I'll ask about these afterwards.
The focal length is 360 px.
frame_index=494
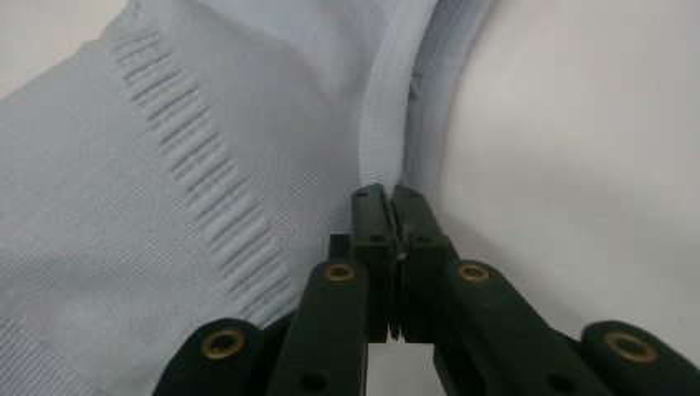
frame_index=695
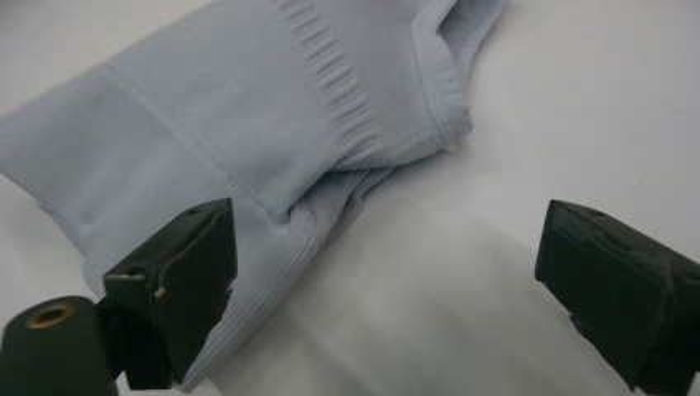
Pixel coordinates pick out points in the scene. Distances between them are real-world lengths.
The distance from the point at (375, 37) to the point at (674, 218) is 0.14 m.
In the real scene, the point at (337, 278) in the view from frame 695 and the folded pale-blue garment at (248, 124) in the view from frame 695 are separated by 0.07 m, point to point.
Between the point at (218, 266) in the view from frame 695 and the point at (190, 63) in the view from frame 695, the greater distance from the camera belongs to the point at (190, 63) in the view from frame 695.
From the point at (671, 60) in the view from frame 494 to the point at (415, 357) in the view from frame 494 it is 0.15 m.
